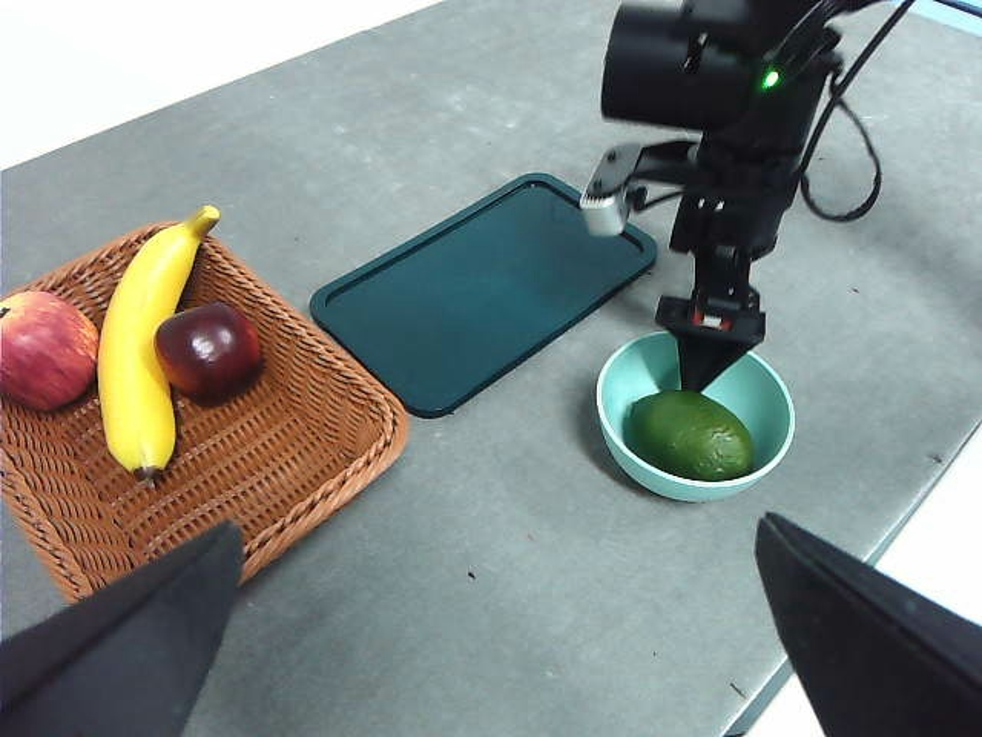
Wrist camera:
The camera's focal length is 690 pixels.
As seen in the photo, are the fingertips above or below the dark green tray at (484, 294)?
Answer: below
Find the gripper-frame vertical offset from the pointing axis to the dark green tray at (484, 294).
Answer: down 6.6 cm
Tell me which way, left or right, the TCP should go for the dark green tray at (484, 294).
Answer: left
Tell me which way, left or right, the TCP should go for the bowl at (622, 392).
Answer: right
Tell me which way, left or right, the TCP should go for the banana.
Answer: left
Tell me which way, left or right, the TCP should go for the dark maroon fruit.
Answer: left
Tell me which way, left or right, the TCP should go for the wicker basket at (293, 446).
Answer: left
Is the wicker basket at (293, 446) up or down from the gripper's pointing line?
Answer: down
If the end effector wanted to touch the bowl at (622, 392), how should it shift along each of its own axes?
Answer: right 8.0 cm, down 11.0 cm, forward 33.5 cm
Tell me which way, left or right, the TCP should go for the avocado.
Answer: right
